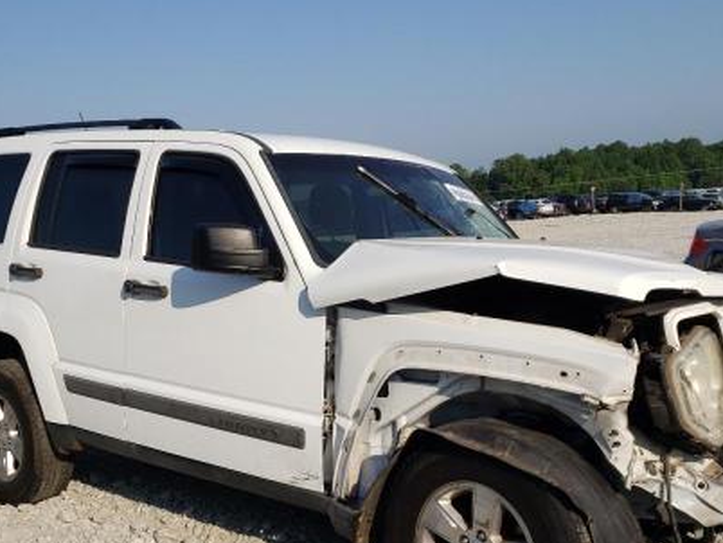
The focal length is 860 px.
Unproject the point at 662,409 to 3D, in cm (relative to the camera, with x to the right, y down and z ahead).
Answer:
(104, 47, 290)

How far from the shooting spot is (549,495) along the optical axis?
286 cm

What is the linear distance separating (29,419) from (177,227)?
154 cm

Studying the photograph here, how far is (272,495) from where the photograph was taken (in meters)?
3.73

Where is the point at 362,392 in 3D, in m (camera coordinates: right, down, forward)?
(0.00, 0.48, 3.35)

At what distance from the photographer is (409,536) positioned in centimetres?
319

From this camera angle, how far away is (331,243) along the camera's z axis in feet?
12.3

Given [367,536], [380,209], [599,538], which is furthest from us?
[380,209]

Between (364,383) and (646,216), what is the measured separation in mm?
36207

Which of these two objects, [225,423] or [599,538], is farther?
[225,423]

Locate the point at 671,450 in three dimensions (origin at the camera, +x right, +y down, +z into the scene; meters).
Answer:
(1.12, 0.64, 3.03)

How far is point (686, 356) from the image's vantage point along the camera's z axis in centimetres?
308

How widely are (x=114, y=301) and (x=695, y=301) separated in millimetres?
2675

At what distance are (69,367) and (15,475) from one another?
2.89 ft

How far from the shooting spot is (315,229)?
12.4 ft

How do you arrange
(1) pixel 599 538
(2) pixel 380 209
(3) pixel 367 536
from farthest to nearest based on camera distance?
(2) pixel 380 209 → (3) pixel 367 536 → (1) pixel 599 538

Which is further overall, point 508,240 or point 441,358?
point 508,240

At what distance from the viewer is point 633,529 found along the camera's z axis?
288cm

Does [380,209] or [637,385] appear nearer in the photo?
[637,385]

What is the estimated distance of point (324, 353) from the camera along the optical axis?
3.47 m

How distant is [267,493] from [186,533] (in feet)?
3.16

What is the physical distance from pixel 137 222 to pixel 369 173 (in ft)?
3.77

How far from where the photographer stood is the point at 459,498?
315cm
